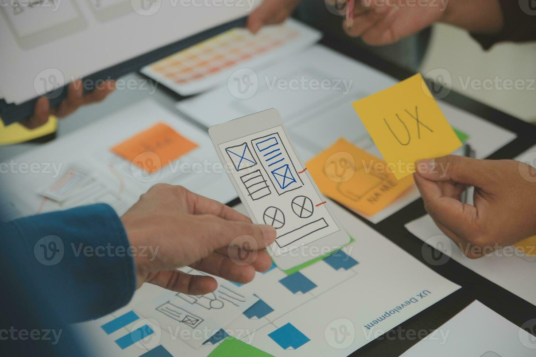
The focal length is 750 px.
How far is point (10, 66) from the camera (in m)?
0.723
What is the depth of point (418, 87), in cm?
65.8
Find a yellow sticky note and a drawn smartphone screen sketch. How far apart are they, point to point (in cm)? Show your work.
Yellow sticky note: at (407, 125), depth: about 64.7 cm
Drawn smartphone screen sketch: at (278, 187), depth: about 59.2 cm
Gap in the image plane: about 12.5 cm
Depth gap = 64.7 - 59.2 = 5.5 cm
Distance = sqrt(gap in the image plane^2 + depth gap^2) = sqrt(12.5^2 + 5.5^2) = 13.7 cm
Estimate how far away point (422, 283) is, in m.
0.629
